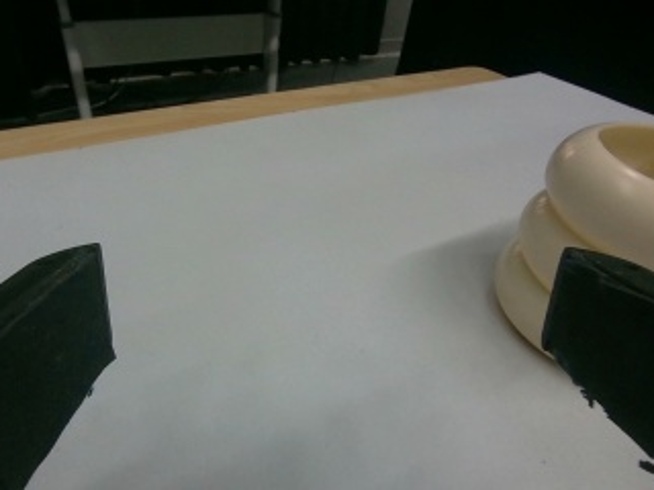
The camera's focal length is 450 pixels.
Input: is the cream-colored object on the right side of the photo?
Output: yes, it's over on the right side.
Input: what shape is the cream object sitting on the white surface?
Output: round, like stacked rings
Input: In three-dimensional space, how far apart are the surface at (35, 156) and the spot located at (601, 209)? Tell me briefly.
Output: Estimated: 360 mm.
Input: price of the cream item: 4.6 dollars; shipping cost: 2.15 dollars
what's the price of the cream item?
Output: 4.6 dollars
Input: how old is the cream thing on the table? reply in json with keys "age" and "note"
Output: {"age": null, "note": "can't tell its age from a photo"}
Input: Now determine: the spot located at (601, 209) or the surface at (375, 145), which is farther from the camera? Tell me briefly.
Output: The surface at (375, 145), by depth.
